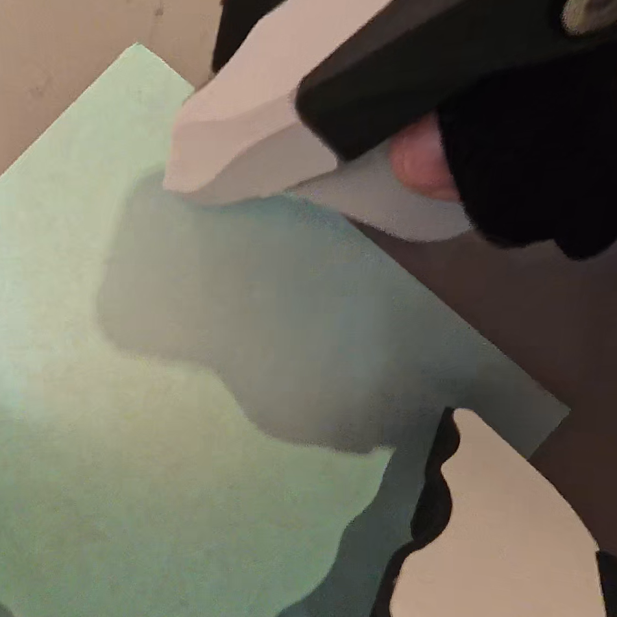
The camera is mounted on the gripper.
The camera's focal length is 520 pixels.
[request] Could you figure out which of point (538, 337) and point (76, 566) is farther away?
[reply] point (538, 337)
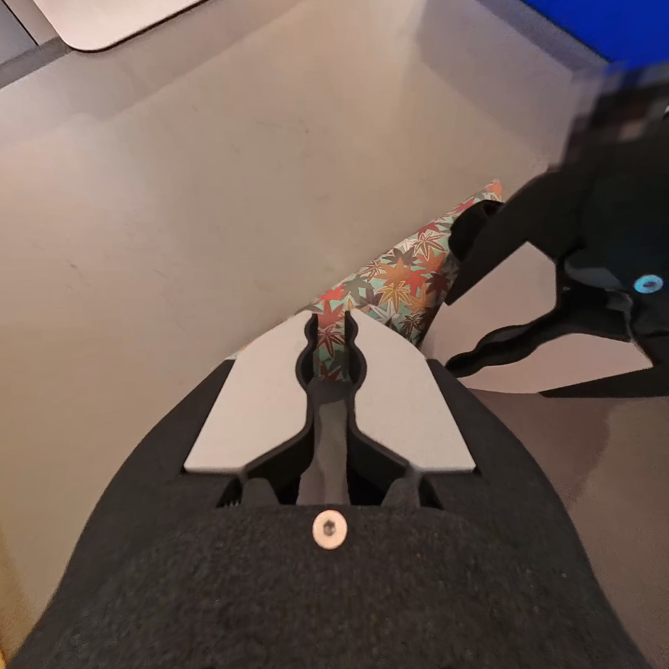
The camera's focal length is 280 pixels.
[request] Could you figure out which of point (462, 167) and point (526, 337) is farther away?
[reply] point (462, 167)
